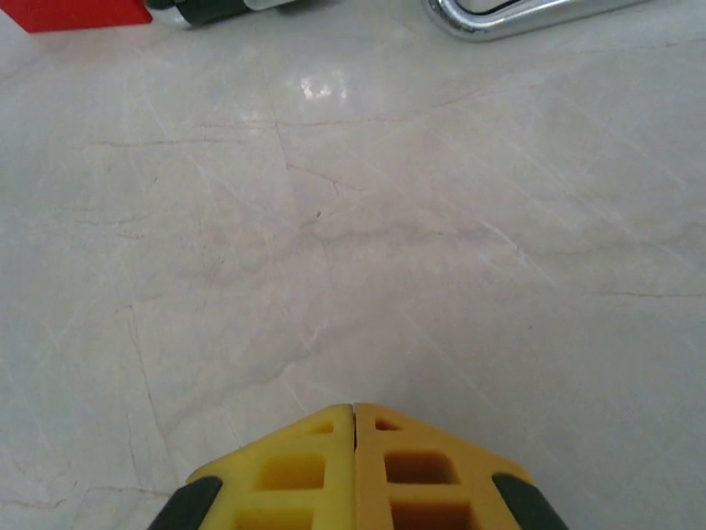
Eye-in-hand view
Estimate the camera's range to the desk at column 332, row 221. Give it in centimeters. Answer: 13.1 cm
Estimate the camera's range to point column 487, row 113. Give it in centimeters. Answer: 13.1 cm
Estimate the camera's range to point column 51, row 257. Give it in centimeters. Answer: 15.0 cm
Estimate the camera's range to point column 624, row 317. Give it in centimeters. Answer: 10.6 cm
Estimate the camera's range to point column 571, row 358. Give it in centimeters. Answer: 10.6 cm
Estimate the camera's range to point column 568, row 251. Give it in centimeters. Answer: 11.4 cm
